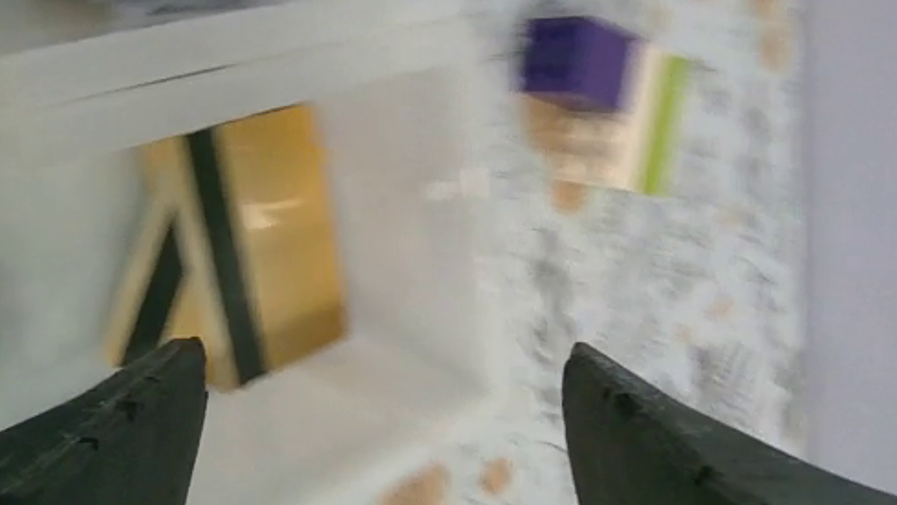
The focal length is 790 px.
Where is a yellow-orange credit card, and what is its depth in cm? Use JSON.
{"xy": [284, 225], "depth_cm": 26.1}
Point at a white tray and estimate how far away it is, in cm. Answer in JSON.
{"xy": [68, 88], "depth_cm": 14.7}
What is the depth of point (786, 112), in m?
0.498
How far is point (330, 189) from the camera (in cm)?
26.9
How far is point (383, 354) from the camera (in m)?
0.262
